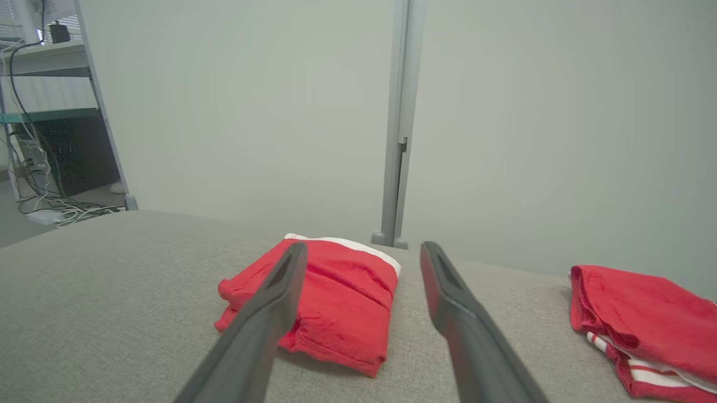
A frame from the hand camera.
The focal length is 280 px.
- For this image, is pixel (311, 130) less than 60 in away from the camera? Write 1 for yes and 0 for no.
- 1
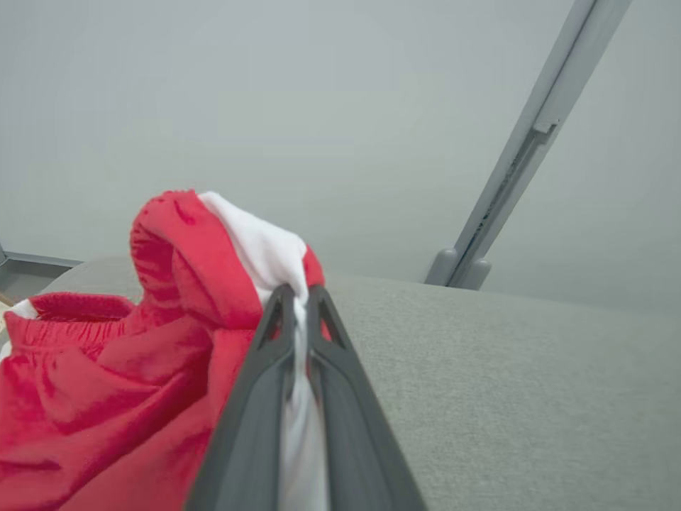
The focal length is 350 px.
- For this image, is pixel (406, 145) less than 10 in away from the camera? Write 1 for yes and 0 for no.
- 0
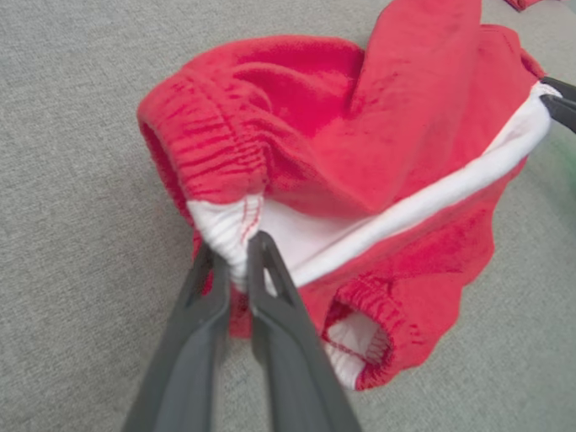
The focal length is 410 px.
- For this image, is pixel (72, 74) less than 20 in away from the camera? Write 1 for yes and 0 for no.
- 1
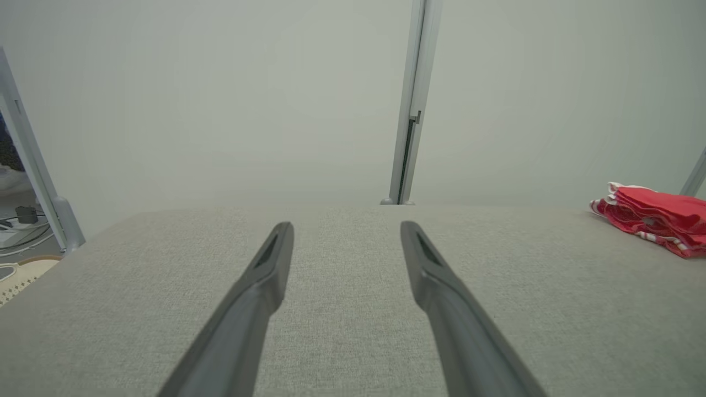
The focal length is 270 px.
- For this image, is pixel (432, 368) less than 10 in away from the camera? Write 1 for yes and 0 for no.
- 1
